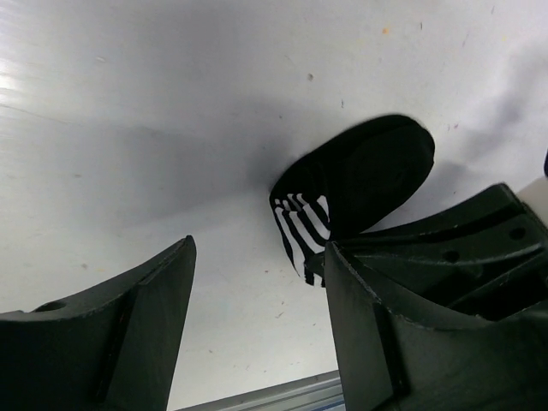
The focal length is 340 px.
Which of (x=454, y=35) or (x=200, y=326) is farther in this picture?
(x=200, y=326)

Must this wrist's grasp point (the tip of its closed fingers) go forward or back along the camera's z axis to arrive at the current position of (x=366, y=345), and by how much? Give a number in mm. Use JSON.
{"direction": "back", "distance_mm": 67}

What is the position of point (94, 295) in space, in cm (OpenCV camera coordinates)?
(-4.5, 2.2, 8.3)

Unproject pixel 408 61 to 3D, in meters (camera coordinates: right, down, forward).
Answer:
(0.072, -0.078, 0.176)

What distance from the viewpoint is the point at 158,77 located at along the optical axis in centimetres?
13.1

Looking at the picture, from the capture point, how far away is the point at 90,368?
0.066 metres

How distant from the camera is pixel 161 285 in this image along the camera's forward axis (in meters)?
0.104

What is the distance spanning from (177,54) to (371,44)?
9.2 centimetres

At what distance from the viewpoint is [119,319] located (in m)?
0.078

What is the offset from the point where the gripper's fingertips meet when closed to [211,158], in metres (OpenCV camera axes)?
(-0.024, -0.041, 0.011)

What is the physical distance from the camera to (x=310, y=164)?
0.183 metres

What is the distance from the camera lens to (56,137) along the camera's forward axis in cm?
12.8

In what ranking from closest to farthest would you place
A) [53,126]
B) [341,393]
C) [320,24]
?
[53,126]
[320,24]
[341,393]

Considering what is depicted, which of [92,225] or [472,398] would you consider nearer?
[472,398]

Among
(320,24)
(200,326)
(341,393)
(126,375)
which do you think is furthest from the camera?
(341,393)

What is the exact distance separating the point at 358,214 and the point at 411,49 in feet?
0.331

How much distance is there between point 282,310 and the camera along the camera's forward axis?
26.1cm

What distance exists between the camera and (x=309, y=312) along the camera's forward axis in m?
0.282

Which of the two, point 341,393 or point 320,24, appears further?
point 341,393

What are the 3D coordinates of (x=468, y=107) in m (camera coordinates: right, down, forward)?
(0.128, -0.066, 0.217)

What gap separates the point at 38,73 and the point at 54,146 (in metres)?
0.028

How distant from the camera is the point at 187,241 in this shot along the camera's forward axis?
140 mm

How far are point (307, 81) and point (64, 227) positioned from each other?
0.130 meters

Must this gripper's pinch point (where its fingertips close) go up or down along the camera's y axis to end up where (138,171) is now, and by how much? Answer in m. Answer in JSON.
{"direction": "up", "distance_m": 0.034}

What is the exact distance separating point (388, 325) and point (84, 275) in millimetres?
155

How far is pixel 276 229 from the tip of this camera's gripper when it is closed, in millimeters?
59
